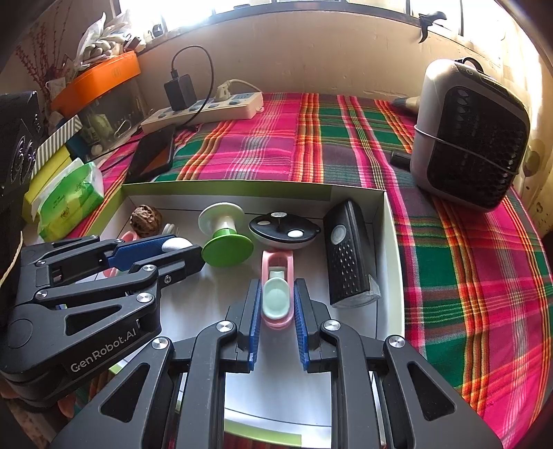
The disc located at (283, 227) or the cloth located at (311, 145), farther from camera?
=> the cloth
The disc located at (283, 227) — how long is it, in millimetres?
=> around 44 millimetres
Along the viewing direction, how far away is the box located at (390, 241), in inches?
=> around 4.3 inches
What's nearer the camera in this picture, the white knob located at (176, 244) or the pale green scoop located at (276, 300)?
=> the pale green scoop
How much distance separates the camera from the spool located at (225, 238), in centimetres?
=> around 12.1 centimetres
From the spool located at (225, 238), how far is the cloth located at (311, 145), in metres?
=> around 0.168 metres
